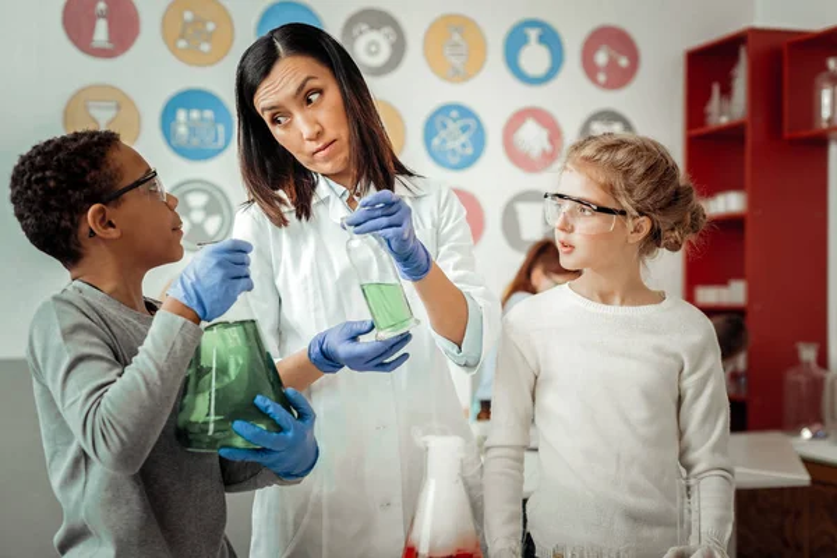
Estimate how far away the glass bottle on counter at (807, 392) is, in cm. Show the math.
Edges: (805, 342), (799, 431)
Actual span ≈ 37.0 cm
Span in the image = √((805 − 799)² + (431 − 342)²) = 89 px
Focal length ≈ 870 px
Depth = focal length × actual span ÷ span in the image = 870 × 37.0 ÷ 89 = 361.7 cm
